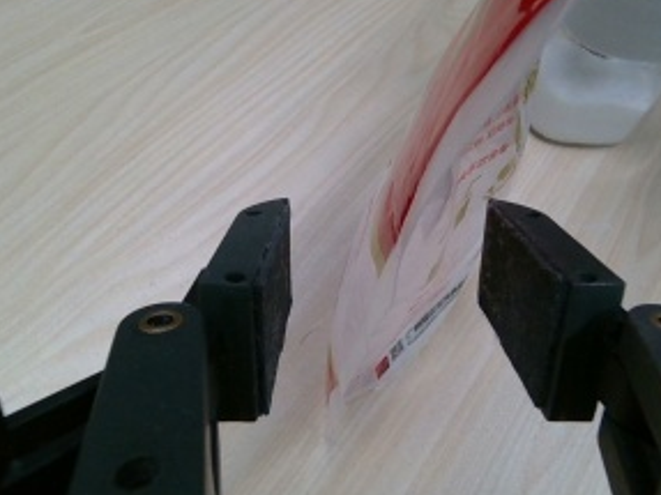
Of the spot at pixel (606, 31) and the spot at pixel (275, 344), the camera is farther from the spot at pixel (606, 31).
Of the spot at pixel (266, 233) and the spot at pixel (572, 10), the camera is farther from the spot at pixel (572, 10).
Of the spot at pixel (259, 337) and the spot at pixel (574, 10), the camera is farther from the spot at pixel (574, 10).
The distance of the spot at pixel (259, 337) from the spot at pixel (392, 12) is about 352 mm.
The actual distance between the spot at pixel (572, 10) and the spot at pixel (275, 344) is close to 249 mm.
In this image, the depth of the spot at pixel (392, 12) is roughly 372 mm.
